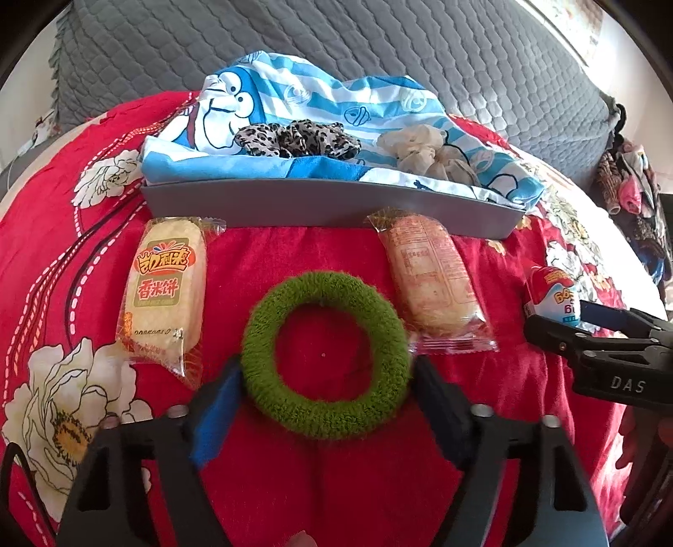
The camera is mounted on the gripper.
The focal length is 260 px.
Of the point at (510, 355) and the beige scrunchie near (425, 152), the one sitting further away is the beige scrunchie near (425, 152).
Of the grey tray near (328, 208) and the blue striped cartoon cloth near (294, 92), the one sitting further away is the blue striped cartoon cloth.
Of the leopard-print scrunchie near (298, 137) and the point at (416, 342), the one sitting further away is the leopard-print scrunchie near (298, 137).
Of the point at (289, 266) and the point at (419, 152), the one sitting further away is the point at (419, 152).
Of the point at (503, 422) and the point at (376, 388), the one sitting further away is the point at (376, 388).
